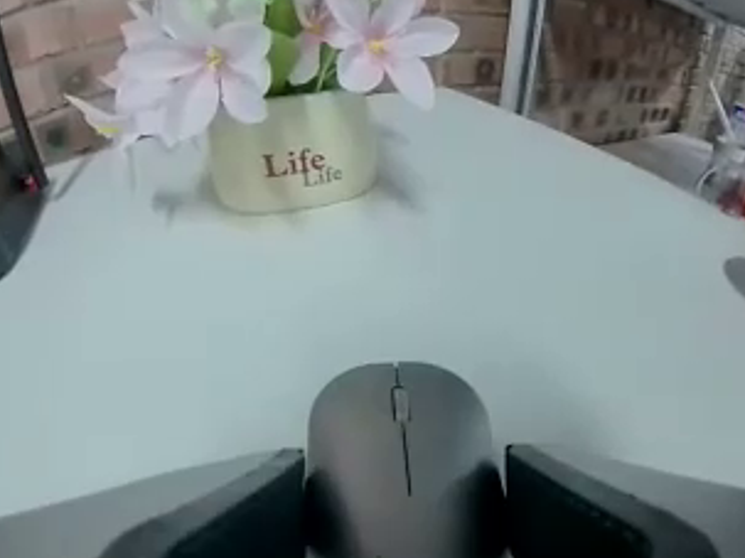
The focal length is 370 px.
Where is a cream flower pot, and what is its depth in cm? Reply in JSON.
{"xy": [313, 146], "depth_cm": 22.6}
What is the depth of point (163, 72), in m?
0.13
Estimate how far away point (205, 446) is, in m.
0.12
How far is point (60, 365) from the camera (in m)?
0.14
